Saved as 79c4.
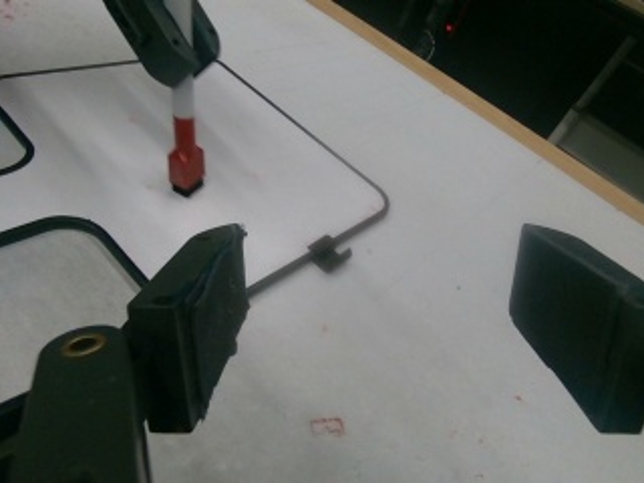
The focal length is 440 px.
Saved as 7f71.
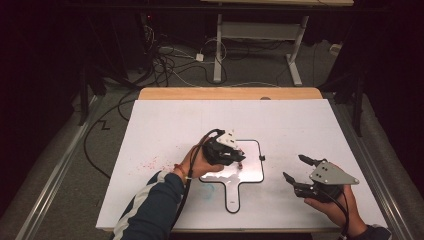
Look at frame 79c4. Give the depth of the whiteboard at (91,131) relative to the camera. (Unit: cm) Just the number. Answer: 25.2
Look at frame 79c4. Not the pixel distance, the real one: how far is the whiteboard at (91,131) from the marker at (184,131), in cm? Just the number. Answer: 7.8
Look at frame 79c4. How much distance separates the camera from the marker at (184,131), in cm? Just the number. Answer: 20.9
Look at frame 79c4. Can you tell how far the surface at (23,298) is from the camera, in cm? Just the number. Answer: 17.8
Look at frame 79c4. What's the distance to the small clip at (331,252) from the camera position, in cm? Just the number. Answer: 23.8
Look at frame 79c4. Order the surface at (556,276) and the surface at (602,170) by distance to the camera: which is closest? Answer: surface at (556,276)
